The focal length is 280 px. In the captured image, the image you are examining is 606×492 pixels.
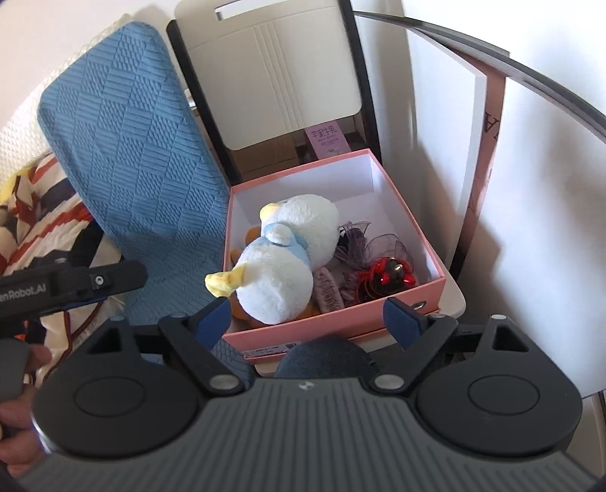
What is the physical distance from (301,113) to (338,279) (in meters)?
0.333

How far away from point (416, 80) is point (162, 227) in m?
0.667

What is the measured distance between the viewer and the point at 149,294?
22.73 inches

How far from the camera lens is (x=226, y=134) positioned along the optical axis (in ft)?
1.700

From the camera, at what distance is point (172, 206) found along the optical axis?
54.7 centimetres

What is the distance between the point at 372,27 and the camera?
619 millimetres

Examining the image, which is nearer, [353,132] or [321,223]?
[321,223]

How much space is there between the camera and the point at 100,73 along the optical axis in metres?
0.330

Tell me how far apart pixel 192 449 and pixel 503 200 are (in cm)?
42.8

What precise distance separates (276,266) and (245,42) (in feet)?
1.341

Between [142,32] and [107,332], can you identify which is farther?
[142,32]

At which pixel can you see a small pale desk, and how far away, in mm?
(453,303), 402 mm

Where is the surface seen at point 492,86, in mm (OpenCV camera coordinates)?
(266, -212, 286)

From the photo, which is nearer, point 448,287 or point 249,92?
point 448,287

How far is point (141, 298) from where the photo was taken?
57.4 cm

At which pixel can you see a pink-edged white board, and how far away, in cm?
(489, 125), 32.8 cm

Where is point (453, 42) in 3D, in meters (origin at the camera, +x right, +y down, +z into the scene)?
(0.235, -0.307, 0.315)

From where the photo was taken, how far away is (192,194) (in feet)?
1.724

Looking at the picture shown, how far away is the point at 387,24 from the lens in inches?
20.61
